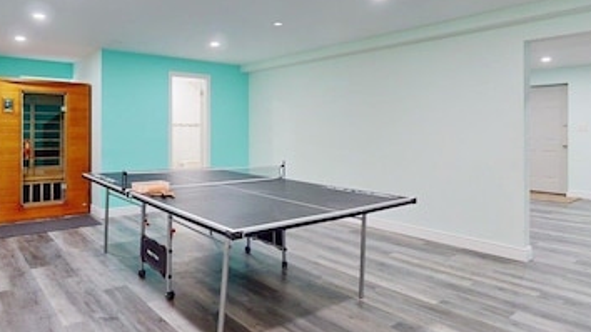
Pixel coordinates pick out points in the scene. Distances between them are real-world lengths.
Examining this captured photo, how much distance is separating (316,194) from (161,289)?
1.45m

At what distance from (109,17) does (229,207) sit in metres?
2.58

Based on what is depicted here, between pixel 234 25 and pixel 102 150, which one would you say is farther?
pixel 102 150

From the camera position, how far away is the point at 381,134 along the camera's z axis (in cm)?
539

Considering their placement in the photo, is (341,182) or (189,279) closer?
(189,279)

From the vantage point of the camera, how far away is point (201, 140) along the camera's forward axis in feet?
21.9

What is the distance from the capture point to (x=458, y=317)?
119 inches

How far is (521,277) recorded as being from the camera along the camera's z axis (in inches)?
152

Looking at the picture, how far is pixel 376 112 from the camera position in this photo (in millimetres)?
5423

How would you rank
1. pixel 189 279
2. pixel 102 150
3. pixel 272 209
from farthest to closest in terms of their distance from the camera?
pixel 102 150, pixel 189 279, pixel 272 209

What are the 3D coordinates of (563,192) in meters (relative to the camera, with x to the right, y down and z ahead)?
(4.90, 0.43, 8.39)

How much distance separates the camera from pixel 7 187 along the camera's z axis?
4906 millimetres

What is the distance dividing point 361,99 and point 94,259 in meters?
3.80

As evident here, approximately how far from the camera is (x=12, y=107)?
4834 mm

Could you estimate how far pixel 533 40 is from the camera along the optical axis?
4151mm

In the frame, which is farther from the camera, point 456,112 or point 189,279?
point 456,112

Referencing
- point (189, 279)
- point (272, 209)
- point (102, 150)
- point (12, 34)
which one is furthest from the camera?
point (102, 150)

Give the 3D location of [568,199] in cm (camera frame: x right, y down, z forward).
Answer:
(469, 52, 791)

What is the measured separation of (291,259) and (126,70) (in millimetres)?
3622

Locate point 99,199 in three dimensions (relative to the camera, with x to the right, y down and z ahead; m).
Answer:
(-2.86, 0.47, 5.54)

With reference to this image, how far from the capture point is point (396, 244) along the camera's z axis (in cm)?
475

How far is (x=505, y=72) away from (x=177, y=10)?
3.33m

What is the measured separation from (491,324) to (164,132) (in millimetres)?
4714
